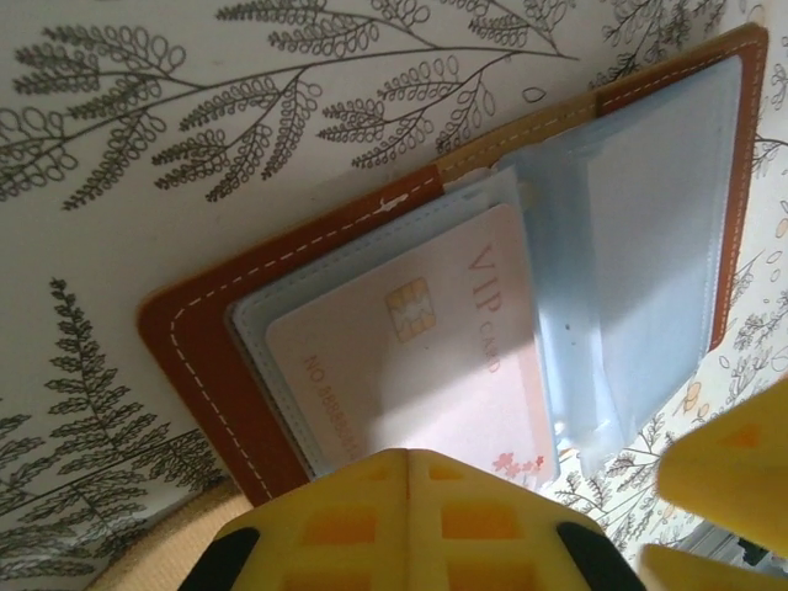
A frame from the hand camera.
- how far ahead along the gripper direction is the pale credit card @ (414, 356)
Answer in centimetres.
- About 1.1cm, forward only.
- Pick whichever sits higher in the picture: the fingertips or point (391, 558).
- The fingertips are higher in the picture.
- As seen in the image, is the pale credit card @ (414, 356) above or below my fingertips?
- In the image, the pale credit card @ (414, 356) is above the fingertips.
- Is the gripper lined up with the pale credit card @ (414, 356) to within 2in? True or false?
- True.
